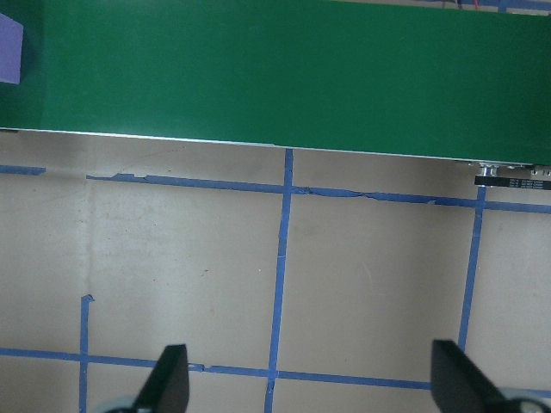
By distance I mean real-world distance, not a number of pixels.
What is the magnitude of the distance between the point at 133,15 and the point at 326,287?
0.384 metres

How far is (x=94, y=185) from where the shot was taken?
50.5 cm

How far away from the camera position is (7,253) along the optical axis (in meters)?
0.517

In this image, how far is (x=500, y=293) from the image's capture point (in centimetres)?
51.0

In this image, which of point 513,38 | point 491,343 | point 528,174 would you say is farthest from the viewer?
point 491,343

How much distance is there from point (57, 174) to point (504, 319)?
60.2 centimetres

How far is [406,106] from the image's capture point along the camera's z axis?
1.356 feet

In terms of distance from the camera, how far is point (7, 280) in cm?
52.1

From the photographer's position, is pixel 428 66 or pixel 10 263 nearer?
pixel 428 66

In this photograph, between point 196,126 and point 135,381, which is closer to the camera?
point 196,126

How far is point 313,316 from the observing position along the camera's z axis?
518 mm

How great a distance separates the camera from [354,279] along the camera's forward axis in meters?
0.511

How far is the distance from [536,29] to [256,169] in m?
0.335

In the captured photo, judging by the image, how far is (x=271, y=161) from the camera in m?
0.497

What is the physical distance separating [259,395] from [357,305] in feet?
0.585

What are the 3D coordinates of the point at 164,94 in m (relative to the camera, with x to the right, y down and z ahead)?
(-0.120, -0.117, 0.416)

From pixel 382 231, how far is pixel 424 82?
0.187m

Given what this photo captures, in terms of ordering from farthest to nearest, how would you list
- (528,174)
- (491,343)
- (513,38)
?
(491,343) > (528,174) > (513,38)

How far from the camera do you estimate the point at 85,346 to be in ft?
1.735

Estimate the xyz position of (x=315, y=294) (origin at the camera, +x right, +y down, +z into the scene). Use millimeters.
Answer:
(47, 115, 514)

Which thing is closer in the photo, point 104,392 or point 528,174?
point 528,174

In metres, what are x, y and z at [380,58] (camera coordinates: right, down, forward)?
(0.105, -0.152, 0.409)

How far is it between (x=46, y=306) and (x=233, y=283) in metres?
0.251
